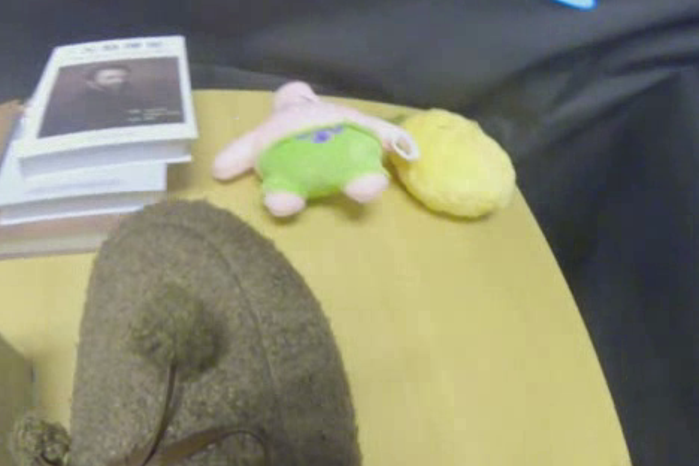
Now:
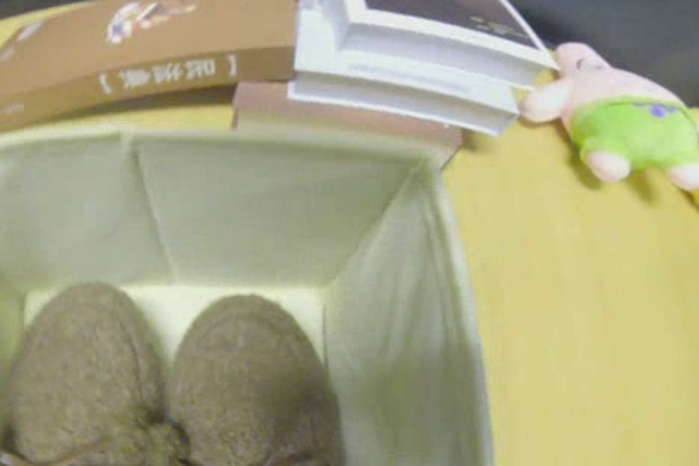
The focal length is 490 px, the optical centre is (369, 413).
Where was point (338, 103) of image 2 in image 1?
[33, 220]
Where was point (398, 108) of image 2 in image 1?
[73, 211]
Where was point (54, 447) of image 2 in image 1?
out of view
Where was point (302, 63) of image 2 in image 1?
out of view
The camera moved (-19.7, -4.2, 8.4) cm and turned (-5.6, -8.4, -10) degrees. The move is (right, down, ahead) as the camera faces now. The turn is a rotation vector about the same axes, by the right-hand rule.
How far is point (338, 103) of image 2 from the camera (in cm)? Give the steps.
In image 1: (33, 220)
Lens distortion: too large to triangulate
Estimated depth ≈ 27.4 cm
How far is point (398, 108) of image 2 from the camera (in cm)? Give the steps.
In image 1: (73, 211)
Lens distortion: too large to triangulate
Estimated depth ≈ 28.3 cm
